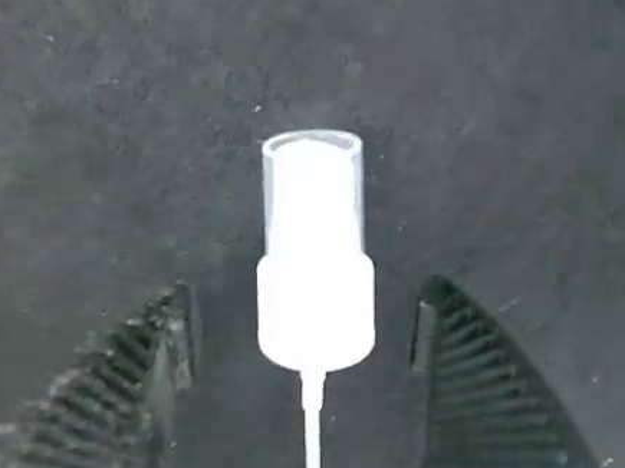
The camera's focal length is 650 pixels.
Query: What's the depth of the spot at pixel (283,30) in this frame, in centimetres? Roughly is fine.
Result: Its depth is about 12 centimetres.
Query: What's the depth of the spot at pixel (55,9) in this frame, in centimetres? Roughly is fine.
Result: Its depth is about 11 centimetres.
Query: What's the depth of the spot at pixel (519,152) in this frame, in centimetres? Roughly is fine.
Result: Its depth is about 14 centimetres.
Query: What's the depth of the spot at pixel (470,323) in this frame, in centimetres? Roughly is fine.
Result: Its depth is about 11 centimetres.
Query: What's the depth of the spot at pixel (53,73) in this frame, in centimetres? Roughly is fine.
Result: Its depth is about 11 centimetres.
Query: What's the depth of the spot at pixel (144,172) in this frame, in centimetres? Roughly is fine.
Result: Its depth is about 12 centimetres.
